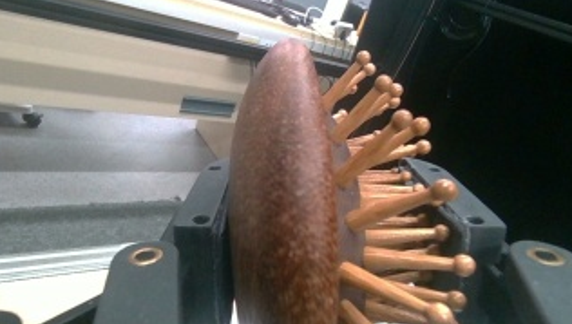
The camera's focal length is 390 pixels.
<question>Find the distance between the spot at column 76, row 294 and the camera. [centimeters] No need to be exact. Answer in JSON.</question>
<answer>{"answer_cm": 36}</answer>
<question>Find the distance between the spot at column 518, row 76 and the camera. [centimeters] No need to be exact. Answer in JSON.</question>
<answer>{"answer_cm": 118}</answer>
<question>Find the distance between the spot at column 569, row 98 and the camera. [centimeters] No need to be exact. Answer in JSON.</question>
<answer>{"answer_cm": 106}</answer>
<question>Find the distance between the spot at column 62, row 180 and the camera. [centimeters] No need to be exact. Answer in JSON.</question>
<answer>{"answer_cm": 140}</answer>
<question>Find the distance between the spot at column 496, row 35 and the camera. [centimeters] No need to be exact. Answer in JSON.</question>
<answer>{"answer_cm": 124}</answer>
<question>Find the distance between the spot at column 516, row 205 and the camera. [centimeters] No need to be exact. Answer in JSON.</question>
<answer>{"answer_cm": 118}</answer>
